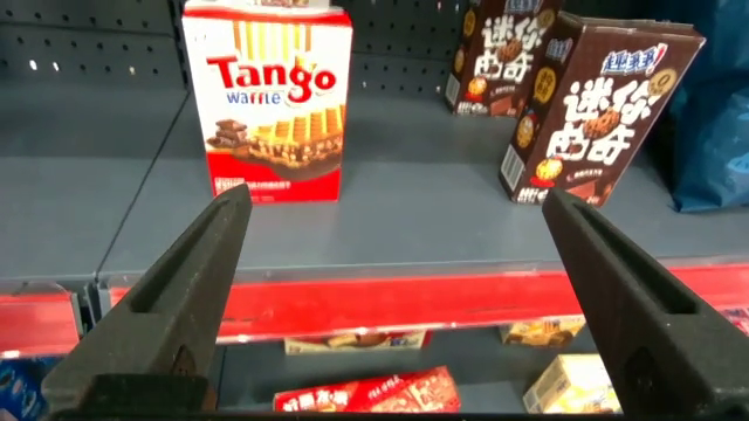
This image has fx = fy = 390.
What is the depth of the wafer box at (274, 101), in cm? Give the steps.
True span ~ 9.7 cm
Edge pixels: (196, 101), (346, 101)
Span in pixels = 346 - 196 = 150 px
Depth = focal length * true span / span in pixels = 390 * 9.7 / 150 = 25.2 cm
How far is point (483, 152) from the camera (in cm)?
41.6
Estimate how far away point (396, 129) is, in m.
0.43
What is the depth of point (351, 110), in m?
0.46
